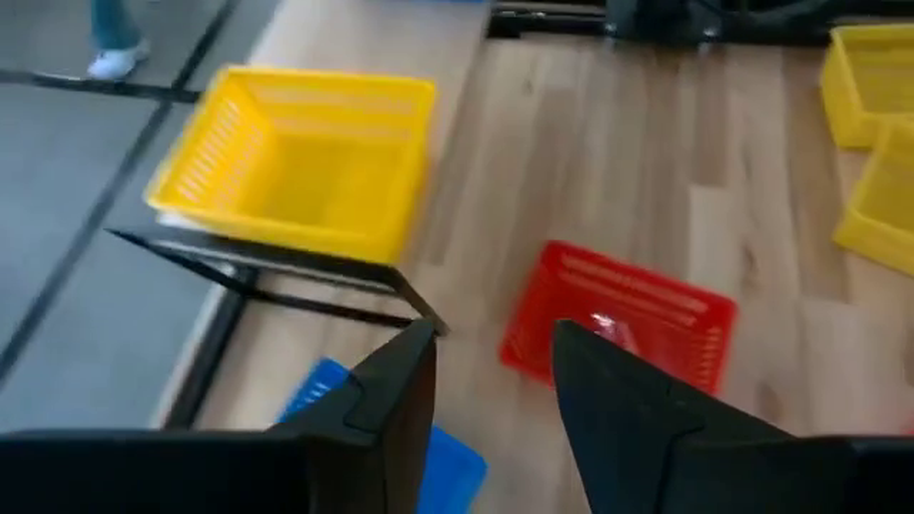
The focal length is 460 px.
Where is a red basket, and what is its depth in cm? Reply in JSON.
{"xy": [664, 319], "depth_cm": 40.2}
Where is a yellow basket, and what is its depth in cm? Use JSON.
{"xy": [293, 170], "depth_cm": 33.5}
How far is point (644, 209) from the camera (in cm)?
45.4
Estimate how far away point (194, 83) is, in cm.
191.2
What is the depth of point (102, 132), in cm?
183.1
